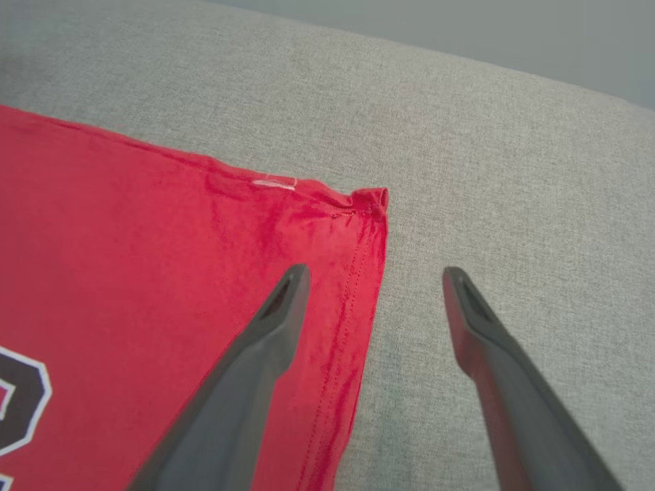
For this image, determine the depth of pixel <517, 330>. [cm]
Somewhere near 17.9 cm.
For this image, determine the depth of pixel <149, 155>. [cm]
Somewhere near 21.2 cm.
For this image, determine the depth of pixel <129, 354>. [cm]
Somewhere near 17.1 cm.
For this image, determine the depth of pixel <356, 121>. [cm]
Somewhere near 23.7 cm.
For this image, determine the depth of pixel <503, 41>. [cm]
Somewhere near 43.1 cm.
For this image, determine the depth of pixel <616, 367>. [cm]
Somewhere near 17.2 cm.
